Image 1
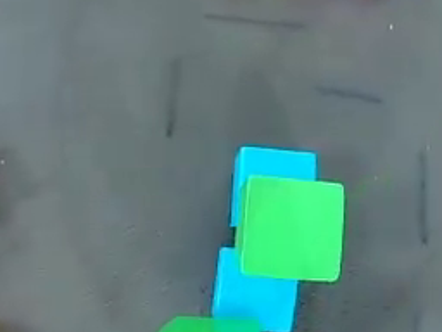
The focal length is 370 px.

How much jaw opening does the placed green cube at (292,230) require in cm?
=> 3.1
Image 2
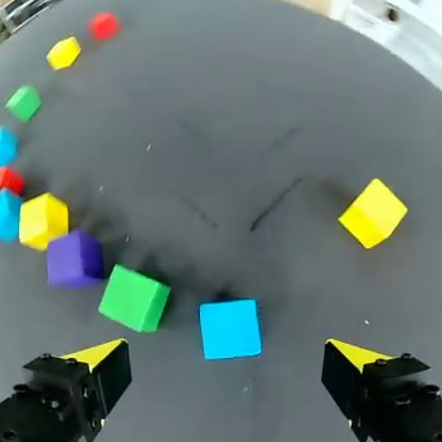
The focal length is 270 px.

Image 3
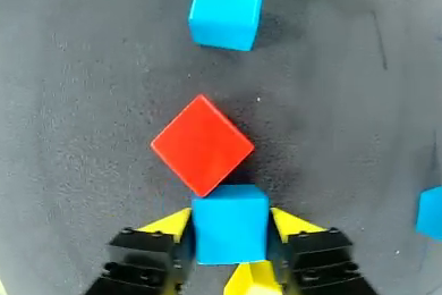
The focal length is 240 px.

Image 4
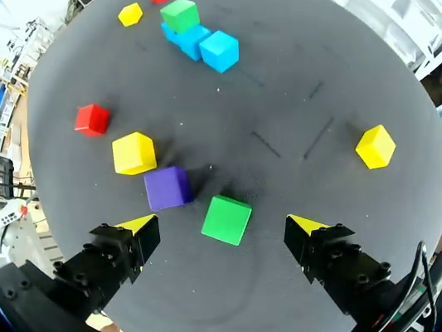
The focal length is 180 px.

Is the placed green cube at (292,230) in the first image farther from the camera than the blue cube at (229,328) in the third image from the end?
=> no
